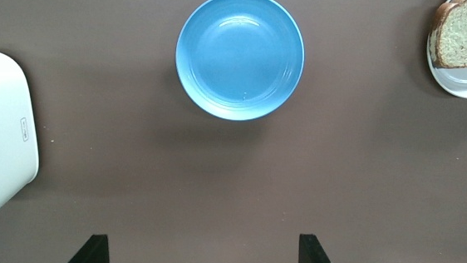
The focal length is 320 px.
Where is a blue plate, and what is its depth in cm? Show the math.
Pixel: (240, 47)
Opposite edges: (176, 56), (303, 56)
Size in the image = 303 - 176 = 127 px
Actual size ≈ 19.6 cm
Depth = focal length · actual size / size in the image = 320 · 19.6 / 127 = 49.4 cm
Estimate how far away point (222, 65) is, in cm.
51.8
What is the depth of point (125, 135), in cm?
55.5
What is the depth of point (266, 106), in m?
0.53
